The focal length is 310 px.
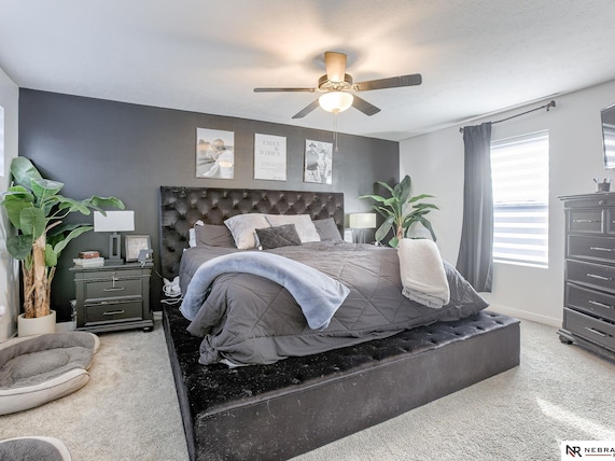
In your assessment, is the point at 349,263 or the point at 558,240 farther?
the point at 558,240

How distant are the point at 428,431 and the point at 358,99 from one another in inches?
90.9

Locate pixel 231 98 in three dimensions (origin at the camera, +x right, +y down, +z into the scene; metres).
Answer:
(-0.82, -1.41, 3.27)

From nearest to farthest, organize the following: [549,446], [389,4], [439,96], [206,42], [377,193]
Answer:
[549,446]
[389,4]
[206,42]
[439,96]
[377,193]

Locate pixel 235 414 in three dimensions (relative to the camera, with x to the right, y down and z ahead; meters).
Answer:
(-0.30, 0.75, 1.26)

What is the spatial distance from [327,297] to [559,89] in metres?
3.34

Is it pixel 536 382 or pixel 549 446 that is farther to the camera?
pixel 536 382

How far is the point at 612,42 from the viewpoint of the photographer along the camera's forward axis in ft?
7.66

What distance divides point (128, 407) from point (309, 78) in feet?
9.42

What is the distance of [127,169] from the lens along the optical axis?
3.35 metres

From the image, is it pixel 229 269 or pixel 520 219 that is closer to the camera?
pixel 229 269

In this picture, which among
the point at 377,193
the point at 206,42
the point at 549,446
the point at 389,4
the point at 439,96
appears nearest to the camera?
the point at 549,446

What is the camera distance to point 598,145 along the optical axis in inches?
122

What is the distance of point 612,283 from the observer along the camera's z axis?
2480mm

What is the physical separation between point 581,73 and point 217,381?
12.4ft

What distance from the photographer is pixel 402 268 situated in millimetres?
2107

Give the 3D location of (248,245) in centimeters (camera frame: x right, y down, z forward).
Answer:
(-66, 16, 337)

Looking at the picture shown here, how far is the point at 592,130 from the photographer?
312 centimetres

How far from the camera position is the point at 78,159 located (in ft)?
10.3

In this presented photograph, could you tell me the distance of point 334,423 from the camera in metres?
1.51

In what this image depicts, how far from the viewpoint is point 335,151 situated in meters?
4.69

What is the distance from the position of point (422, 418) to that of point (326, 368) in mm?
683

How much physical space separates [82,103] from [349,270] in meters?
3.26
